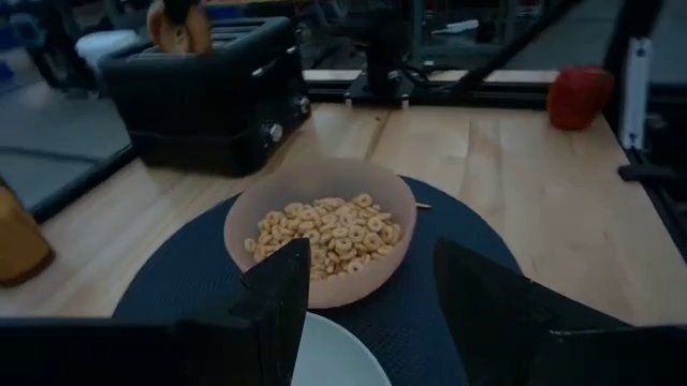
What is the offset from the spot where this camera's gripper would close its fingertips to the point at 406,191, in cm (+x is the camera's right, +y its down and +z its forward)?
(4.7, -2.4, 22.2)

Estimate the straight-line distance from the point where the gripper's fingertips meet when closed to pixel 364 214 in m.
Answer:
0.240

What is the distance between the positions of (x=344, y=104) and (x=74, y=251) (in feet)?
1.550

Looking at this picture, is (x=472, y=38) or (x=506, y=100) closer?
(x=506, y=100)

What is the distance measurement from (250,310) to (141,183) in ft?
1.782

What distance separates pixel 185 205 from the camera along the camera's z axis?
0.461 m

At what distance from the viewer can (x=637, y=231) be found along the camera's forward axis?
0.349 m

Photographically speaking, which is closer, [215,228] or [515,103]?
[215,228]

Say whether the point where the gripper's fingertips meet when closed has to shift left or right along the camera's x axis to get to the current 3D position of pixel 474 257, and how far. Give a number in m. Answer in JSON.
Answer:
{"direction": "right", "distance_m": 0.023}

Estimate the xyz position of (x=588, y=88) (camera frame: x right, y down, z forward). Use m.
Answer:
(0.331, -0.148, 0.469)

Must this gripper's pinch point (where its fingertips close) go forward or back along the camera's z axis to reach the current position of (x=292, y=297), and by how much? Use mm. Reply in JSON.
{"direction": "back", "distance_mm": 27}

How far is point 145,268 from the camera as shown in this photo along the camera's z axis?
1.213ft

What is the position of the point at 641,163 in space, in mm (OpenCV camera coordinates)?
(371, -42, 432)

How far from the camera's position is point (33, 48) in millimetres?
3379

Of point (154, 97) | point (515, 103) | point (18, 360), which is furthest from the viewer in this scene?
point (515, 103)

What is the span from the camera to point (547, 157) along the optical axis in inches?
18.25

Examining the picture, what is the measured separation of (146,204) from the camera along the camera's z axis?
47.3 centimetres

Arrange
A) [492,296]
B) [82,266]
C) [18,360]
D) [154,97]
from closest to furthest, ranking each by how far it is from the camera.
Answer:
1. [18,360]
2. [492,296]
3. [82,266]
4. [154,97]

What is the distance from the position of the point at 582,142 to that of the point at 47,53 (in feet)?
15.148

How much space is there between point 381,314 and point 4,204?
394 mm

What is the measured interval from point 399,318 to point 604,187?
0.997 feet

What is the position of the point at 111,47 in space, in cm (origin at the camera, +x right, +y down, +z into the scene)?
(-192.8, -122.4, 282.1)

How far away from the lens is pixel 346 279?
271 mm

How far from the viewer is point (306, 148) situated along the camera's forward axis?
1.792 feet

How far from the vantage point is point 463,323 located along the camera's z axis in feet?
0.282

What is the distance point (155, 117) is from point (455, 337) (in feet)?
1.697

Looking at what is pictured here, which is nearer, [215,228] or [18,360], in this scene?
[18,360]
